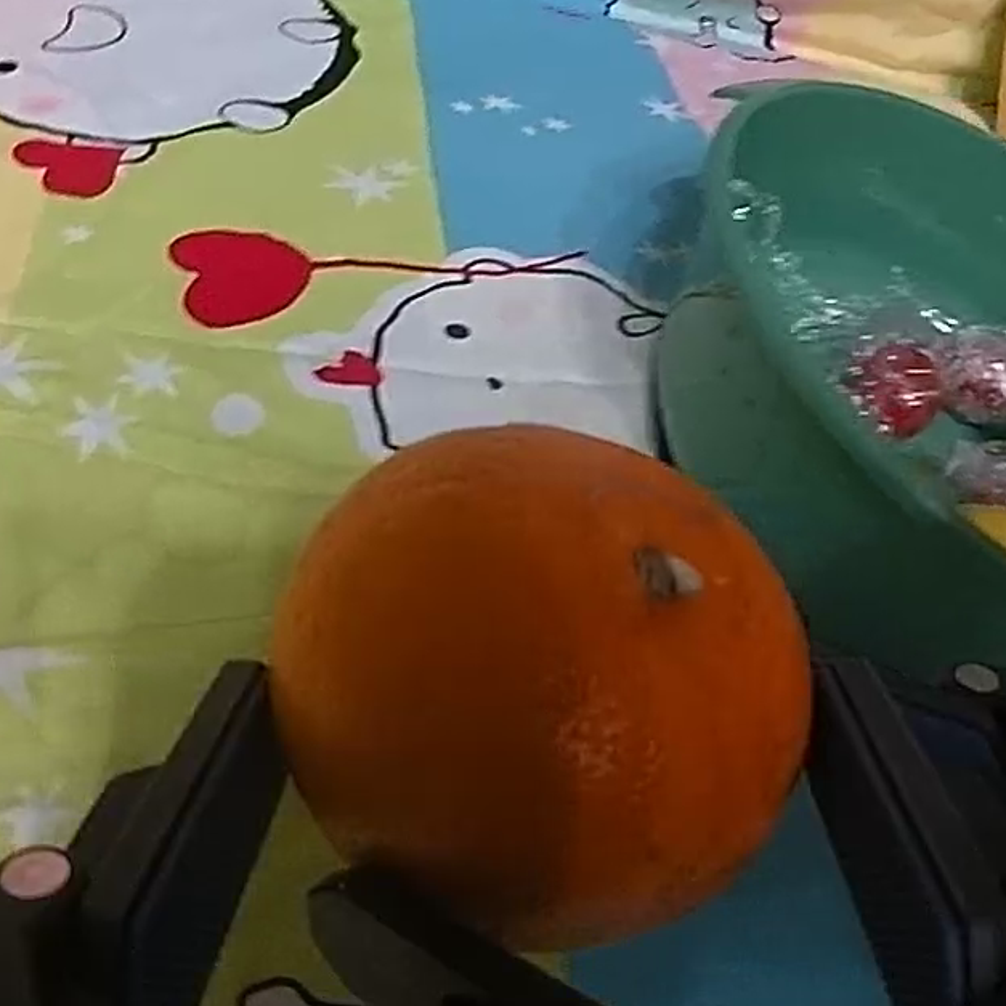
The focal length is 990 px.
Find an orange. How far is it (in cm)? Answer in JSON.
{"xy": [535, 682], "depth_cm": 8.9}
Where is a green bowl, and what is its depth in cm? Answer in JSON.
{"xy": [878, 151], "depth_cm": 30.5}
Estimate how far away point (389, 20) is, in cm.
38.9
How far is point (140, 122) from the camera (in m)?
0.296
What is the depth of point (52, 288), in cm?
23.8
